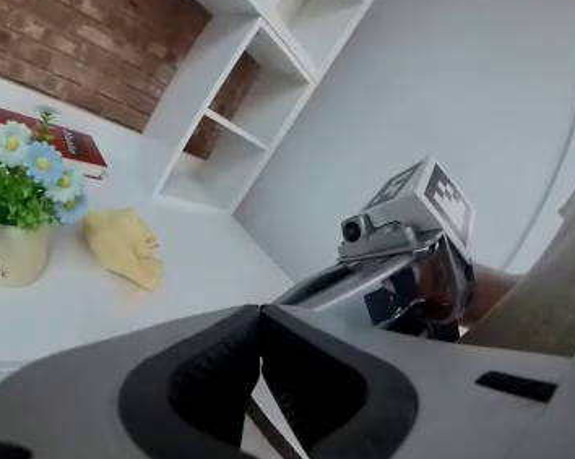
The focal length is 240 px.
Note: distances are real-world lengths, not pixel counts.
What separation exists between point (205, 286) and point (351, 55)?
3.720 feet

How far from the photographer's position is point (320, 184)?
1.001 m

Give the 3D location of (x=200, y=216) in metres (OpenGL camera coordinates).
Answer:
(-0.240, 0.032, -0.653)

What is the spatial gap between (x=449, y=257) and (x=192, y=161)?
868 millimetres

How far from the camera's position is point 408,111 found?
843mm

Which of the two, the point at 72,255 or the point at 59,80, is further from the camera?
the point at 59,80

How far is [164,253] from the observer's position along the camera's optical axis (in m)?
0.428

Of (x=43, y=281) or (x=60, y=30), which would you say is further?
(x=60, y=30)

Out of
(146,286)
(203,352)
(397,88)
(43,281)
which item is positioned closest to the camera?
(203,352)

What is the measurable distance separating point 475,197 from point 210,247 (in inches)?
33.43

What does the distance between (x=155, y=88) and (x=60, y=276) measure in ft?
2.173

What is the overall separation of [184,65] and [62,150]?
1.338 ft

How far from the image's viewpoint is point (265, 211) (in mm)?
1117

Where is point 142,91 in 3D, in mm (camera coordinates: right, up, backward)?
(-451, 421, -604)

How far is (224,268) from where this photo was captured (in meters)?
0.530

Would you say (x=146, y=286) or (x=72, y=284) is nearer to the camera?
(x=72, y=284)

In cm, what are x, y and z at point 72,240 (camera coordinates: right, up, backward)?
(-31.3, -2.9, -28.7)

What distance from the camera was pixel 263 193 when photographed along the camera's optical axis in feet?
3.692

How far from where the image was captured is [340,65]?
97.5 centimetres

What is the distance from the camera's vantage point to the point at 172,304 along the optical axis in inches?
13.83

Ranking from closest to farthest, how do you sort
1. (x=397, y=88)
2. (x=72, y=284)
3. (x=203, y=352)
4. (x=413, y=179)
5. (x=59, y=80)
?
(x=203, y=352)
(x=413, y=179)
(x=72, y=284)
(x=59, y=80)
(x=397, y=88)

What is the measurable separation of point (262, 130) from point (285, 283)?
0.474 metres

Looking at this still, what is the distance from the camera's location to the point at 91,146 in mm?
457
